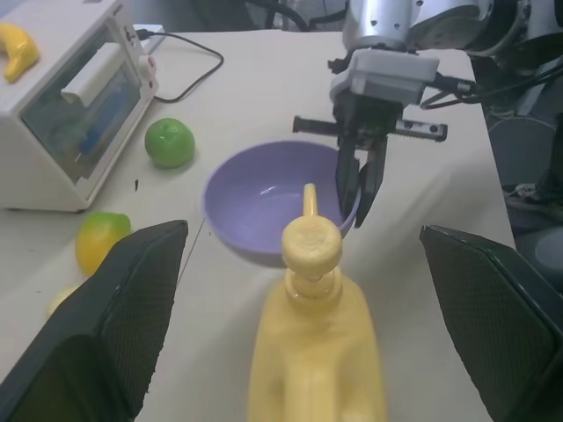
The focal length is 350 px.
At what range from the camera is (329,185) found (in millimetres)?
286

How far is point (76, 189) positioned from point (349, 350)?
388 mm

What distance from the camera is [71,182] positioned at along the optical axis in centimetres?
40.9

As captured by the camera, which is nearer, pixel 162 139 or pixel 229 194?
pixel 229 194

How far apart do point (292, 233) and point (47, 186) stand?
14.76 inches

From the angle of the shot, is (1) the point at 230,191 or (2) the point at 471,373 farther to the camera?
(1) the point at 230,191

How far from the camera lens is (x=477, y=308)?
0.074 metres

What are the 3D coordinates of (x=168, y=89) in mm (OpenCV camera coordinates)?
(-208, -228, 640)

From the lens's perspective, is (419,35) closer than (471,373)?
No

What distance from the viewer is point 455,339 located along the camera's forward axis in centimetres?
8.3

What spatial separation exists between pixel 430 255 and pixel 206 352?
28.0 centimetres

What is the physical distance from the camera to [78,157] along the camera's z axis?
0.420 m

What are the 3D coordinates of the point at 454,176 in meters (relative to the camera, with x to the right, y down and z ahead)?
(0.223, -0.046, 0.447)

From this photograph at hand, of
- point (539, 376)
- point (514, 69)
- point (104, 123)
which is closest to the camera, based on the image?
point (539, 376)

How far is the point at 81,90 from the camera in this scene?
1.289 ft

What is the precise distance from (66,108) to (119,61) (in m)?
0.105

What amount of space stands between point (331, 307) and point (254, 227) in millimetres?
112

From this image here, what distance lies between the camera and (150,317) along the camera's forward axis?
0.072 m

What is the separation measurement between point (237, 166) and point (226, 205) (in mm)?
34

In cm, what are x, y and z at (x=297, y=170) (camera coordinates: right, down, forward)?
(1.4, -3.6, 29.5)

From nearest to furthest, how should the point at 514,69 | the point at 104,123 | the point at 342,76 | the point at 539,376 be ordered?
1. the point at 539,376
2. the point at 342,76
3. the point at 514,69
4. the point at 104,123

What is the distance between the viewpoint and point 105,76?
429 millimetres

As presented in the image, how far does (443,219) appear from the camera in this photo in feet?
1.337
